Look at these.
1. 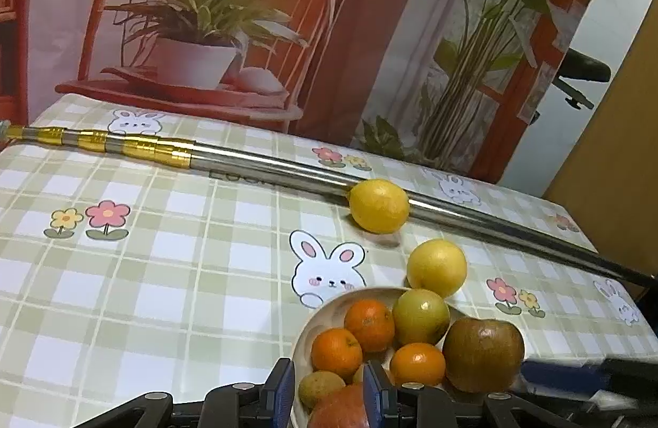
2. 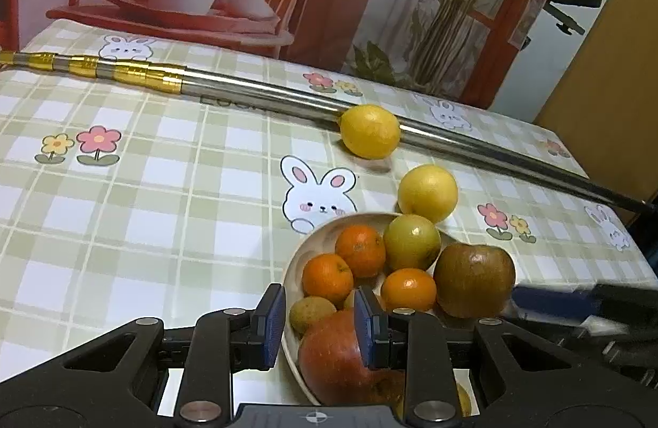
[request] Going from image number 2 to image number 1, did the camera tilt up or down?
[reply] Up
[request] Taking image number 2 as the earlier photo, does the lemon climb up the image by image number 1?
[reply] No
